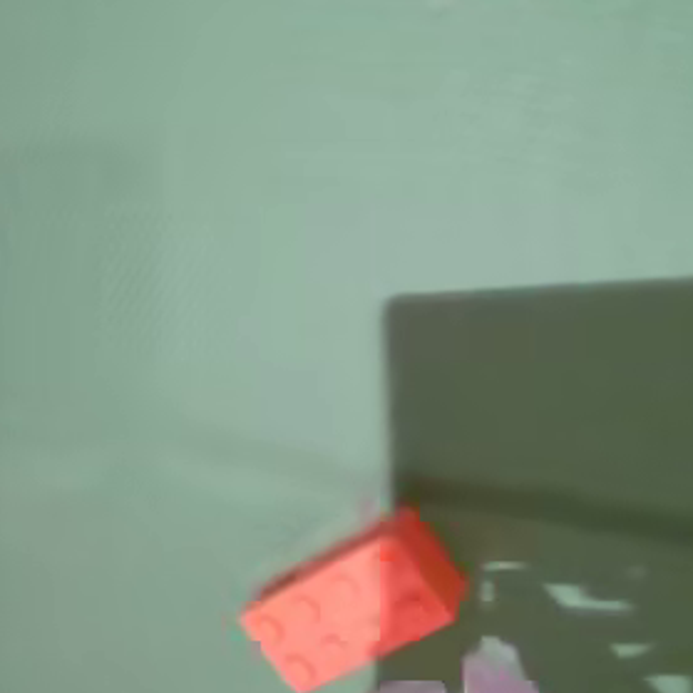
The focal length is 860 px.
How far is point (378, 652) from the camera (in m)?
0.145
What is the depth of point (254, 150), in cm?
13.8
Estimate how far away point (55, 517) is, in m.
0.174
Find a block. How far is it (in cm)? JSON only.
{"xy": [388, 584], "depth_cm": 14.1}
